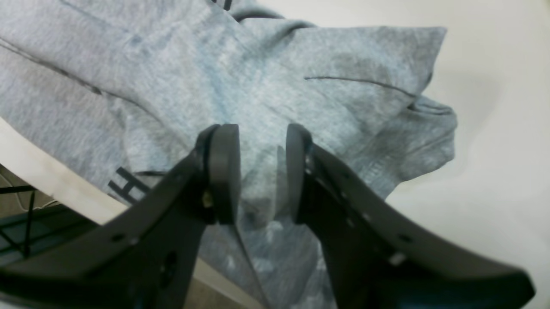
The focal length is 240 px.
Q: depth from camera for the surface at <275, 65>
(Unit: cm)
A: 16.7 centimeters or so.
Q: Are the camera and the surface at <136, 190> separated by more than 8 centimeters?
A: Yes
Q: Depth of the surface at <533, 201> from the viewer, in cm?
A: Looks like 17.6 centimeters.
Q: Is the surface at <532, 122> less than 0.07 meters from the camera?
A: No
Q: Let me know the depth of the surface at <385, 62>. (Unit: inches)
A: Approximately 5.5 inches.
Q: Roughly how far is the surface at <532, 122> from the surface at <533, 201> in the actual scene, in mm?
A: roughly 60 millimeters
